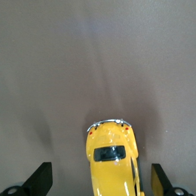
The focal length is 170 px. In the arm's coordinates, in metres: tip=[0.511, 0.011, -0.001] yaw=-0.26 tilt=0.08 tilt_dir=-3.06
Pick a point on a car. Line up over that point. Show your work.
Car: pixel (113, 170)
Spot straight below the gripper: (103, 167)
Offset right in the image ≈ 0.011 m
Offset up in the image ≈ 0.011 m
Image right, in the arm's axes = (cos(yaw), sin(yaw)) = (cos(-0.26), sin(-0.26)) = (0.966, -0.257)
Image up, in the arm's axes = (-sin(yaw), cos(yaw)) = (0.257, 0.966)
Move = offset right × image right + offset up × image up = 0.011 × (0.966, -0.257) + 0.011 × (0.257, 0.966) = (0.013, 0.008) m
Goal = tip + move = (0.511, 0.011) + (0.013, 0.008) = (0.524, 0.019) m
Length of the move = √(0.013² + 0.008²) = 0.015 m
Lined up already (within 0.02 m)? 0.015 < 0.02, so yes
